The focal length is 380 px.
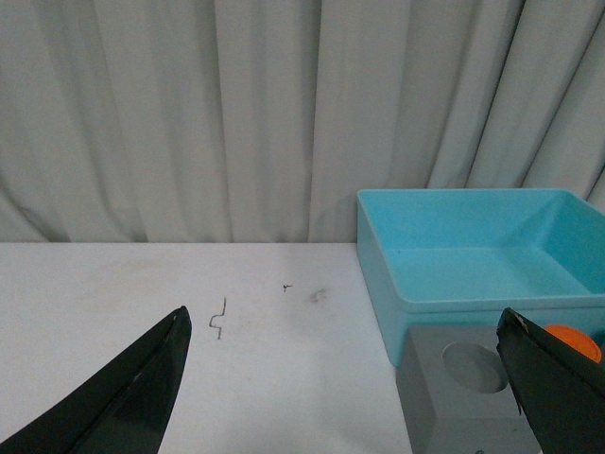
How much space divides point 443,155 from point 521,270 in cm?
20.5

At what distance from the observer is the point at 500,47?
447mm

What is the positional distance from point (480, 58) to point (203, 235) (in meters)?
0.448

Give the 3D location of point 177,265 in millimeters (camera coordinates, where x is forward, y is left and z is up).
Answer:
(550, 182, -48)

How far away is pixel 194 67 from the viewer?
44.1 centimetres

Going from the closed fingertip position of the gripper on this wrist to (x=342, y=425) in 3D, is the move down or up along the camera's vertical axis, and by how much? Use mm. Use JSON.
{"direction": "down", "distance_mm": 155}

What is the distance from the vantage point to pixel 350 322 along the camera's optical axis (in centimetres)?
45.6

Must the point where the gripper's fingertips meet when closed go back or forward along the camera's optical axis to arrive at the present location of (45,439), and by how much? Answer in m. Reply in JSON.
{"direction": "back", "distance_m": 0.043}

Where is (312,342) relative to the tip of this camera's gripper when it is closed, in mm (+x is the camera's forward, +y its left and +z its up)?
(325, -3, -103)

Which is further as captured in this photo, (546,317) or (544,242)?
(544,242)

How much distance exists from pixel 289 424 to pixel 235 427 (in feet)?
0.161

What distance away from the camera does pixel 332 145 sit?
493mm

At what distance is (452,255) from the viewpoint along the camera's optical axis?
1.879 ft

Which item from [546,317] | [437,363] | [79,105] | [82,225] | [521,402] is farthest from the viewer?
[82,225]

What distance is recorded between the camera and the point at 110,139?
1.629 feet

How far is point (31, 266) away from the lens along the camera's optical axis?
1.782ft

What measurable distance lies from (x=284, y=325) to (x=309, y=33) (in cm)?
34.0

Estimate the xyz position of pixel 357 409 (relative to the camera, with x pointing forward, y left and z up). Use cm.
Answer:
(35.8, -5.3, -16.8)

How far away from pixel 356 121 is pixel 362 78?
53 millimetres

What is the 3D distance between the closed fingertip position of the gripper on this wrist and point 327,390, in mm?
307

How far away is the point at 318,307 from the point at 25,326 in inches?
13.84

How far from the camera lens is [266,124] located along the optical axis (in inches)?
18.94

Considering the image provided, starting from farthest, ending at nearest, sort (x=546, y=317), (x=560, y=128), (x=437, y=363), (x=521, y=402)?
(x=560, y=128)
(x=546, y=317)
(x=437, y=363)
(x=521, y=402)

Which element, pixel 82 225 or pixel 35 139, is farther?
pixel 82 225

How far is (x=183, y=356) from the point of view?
96 mm

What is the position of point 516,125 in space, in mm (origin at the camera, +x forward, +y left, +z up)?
(492, -282, 141)

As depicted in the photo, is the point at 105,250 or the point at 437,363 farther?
the point at 105,250
